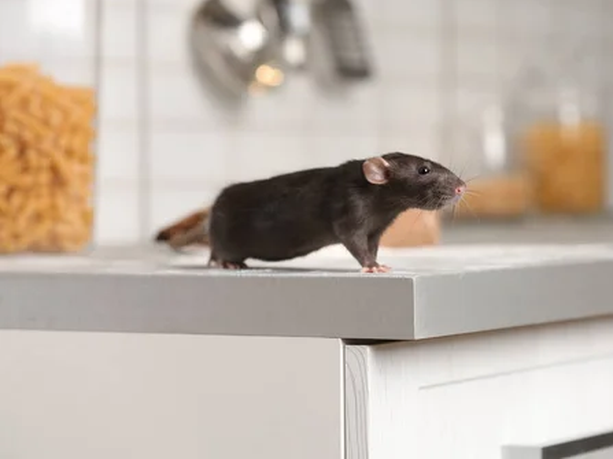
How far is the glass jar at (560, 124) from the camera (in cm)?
312.7
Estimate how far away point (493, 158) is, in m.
2.962
